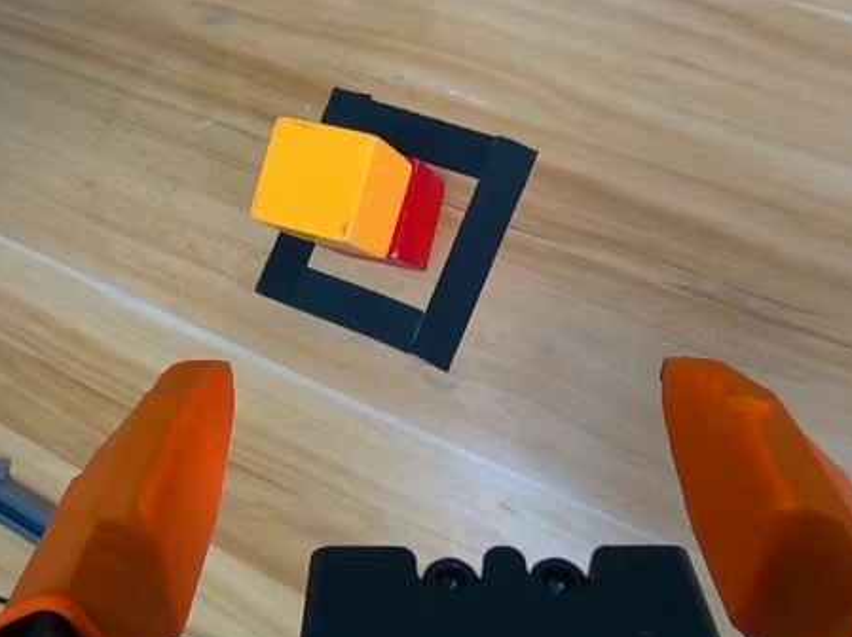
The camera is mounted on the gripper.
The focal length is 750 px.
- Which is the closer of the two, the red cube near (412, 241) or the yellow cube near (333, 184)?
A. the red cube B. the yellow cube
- B
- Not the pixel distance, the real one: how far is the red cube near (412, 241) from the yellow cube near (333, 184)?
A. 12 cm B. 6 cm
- B
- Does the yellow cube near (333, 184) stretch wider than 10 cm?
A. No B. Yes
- A
